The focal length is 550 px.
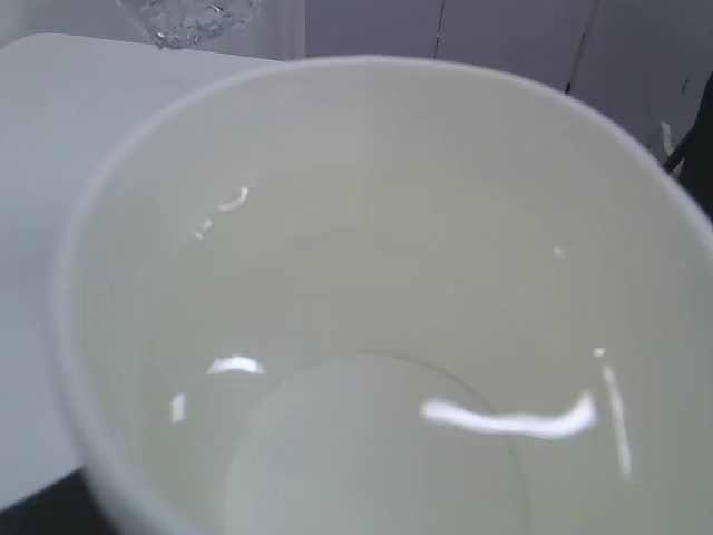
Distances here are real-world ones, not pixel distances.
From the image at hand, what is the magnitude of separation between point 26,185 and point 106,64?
8.01 inches

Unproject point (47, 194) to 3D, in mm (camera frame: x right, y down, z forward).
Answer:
(-205, -36, 367)

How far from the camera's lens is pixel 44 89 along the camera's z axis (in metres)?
0.480

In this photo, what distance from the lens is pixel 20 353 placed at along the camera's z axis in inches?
10.57

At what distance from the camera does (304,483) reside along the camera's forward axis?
7.51 inches

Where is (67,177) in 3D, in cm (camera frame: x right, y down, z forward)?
(-20.0, -5.0, 38.3)

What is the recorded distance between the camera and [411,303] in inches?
8.24

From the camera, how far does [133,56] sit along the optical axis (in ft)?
1.784

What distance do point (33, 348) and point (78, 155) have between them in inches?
7.17

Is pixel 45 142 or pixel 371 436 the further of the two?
pixel 45 142

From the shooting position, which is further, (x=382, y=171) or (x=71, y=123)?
(x=71, y=123)

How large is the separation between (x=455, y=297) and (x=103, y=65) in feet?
1.525

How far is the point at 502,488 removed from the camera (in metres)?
0.194

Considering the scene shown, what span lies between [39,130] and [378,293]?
1.158 feet

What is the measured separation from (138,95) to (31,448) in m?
0.337

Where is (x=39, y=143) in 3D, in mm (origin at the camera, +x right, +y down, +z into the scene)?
(-238, -80, 415)

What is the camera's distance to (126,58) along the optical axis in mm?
540

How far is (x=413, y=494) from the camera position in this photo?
192 mm

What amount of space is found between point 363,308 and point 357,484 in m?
0.062

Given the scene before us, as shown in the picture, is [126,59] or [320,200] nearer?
[320,200]

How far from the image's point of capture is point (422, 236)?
7.75 inches
